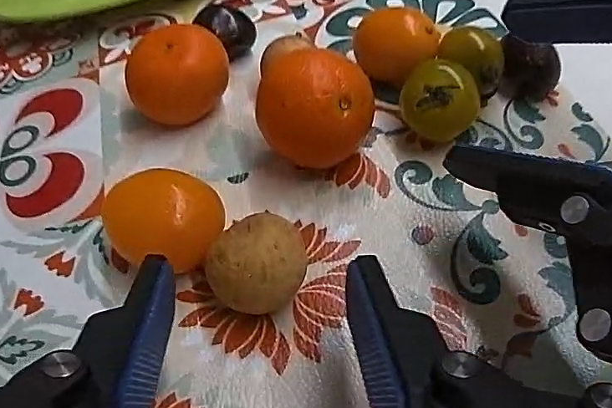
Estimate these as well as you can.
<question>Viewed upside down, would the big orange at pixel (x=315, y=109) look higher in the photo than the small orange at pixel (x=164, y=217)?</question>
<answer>no</answer>
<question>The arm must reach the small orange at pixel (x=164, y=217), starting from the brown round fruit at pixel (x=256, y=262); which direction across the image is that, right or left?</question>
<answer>left</answer>
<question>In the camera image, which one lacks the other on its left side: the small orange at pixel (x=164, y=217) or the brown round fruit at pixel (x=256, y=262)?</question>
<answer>the small orange</answer>
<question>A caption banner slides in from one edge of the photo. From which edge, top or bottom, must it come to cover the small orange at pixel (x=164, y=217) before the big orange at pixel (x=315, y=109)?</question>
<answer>bottom</answer>
